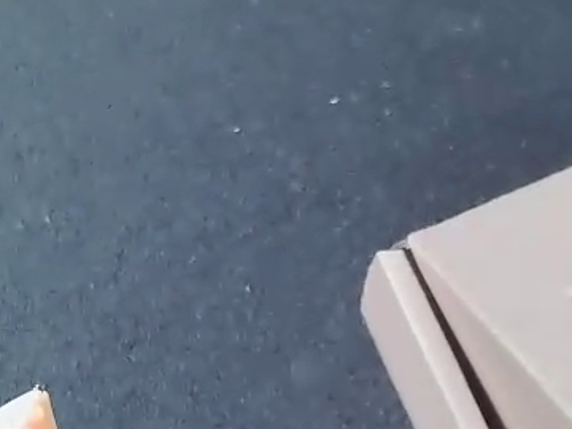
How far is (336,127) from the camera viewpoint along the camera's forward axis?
298mm

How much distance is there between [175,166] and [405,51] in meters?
0.090

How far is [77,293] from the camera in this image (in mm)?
284

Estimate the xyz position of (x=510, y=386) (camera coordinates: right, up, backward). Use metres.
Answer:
(0.047, -0.036, -0.176)

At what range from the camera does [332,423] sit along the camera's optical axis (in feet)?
0.889

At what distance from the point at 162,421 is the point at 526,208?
13.9 centimetres

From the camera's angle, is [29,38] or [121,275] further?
[29,38]

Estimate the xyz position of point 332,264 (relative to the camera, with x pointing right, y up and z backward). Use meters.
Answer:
(0.015, -0.016, -0.285)

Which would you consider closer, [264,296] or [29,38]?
[264,296]

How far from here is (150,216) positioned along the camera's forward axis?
0.954ft

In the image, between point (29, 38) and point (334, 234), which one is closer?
point (334, 234)

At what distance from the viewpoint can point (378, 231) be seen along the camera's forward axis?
288mm

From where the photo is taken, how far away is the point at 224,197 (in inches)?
11.49

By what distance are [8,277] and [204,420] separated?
0.276 ft

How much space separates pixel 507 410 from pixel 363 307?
0.294 ft

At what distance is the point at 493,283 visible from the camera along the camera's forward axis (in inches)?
7.28

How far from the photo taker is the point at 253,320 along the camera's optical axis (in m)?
0.281

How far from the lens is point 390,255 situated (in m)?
0.196

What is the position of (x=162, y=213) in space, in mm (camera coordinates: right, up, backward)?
(-41, 1, -291)

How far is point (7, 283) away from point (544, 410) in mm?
190

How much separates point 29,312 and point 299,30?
136 mm
